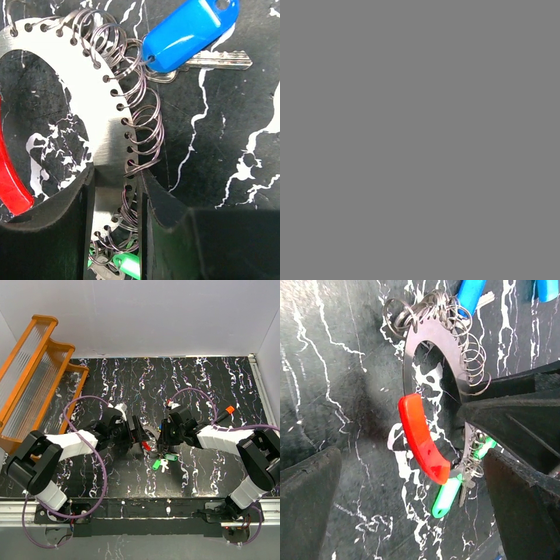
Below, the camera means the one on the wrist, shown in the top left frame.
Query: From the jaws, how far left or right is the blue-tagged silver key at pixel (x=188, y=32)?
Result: right: 0.03 metres
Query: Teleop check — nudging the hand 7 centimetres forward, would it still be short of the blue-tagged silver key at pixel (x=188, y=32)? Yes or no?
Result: no
